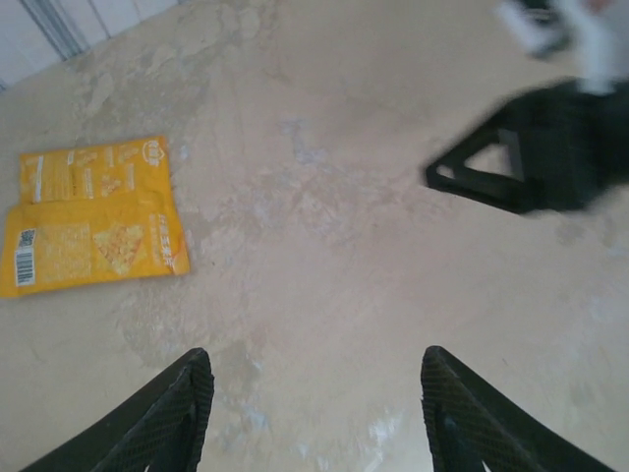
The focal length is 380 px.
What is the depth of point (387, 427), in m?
0.336
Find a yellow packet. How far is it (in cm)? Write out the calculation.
Location: (62, 245)
Edges: (84, 200), (95, 282)
Span in pixels = sqrt((95 - 84)^2 + (282 - 200)^2) = 83 px
True span: about 7.3 cm
Depth = focal length * true span / span in pixels = 380 * 7.3 / 83 = 33.4 cm
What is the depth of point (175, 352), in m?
0.332
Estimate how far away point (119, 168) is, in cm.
34.5
